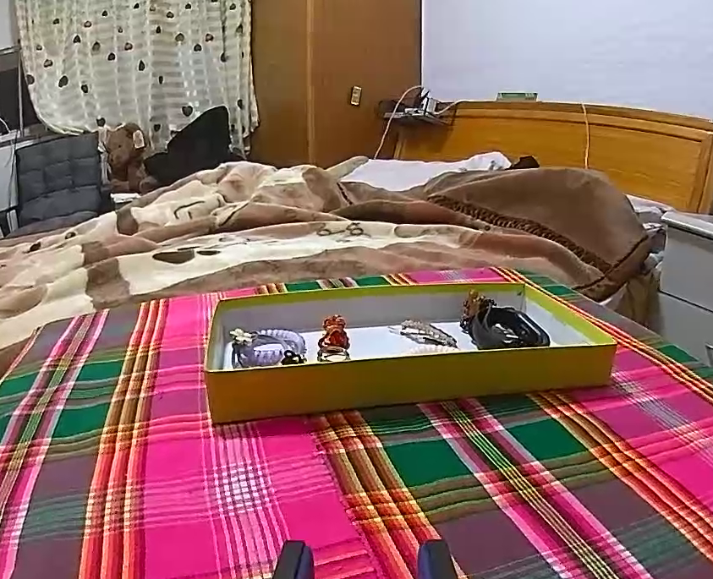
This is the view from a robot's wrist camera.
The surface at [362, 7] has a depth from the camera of 210.1 centimeters.
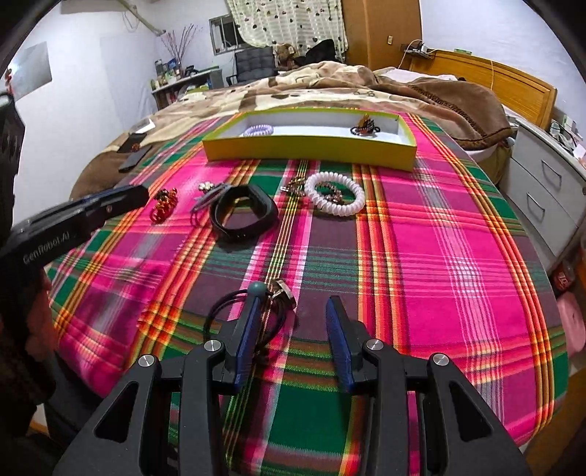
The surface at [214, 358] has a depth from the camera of 7.1 centimeters.
